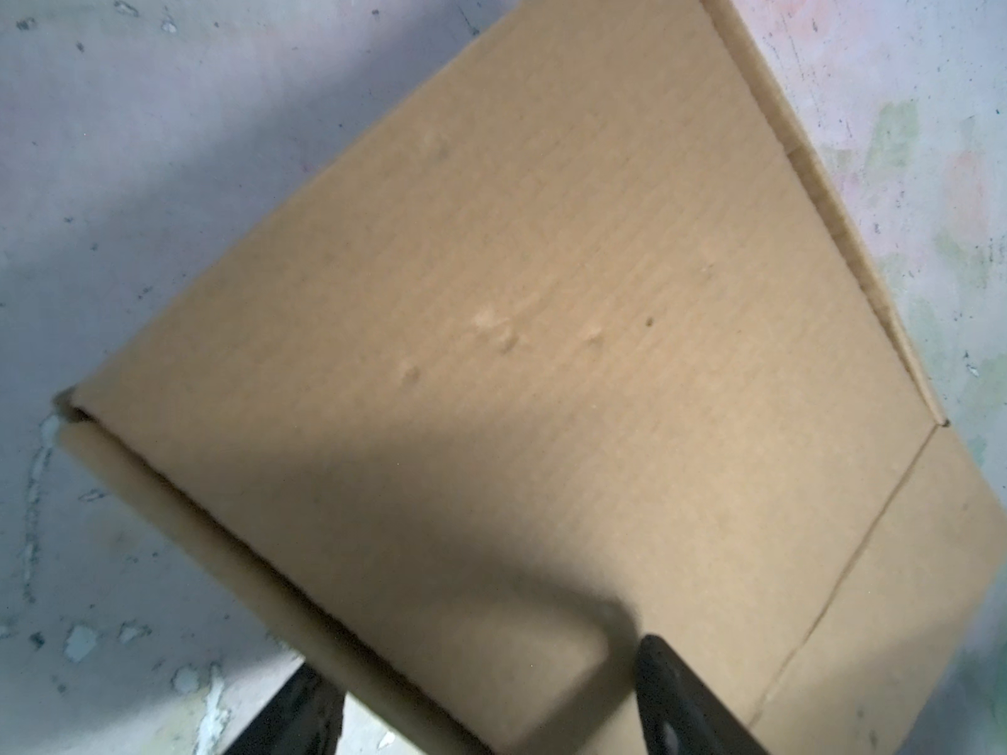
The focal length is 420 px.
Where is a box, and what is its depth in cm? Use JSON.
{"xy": [533, 407], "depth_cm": 8.9}
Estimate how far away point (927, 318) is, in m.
0.216
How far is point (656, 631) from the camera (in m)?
0.097
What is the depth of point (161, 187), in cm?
11.1
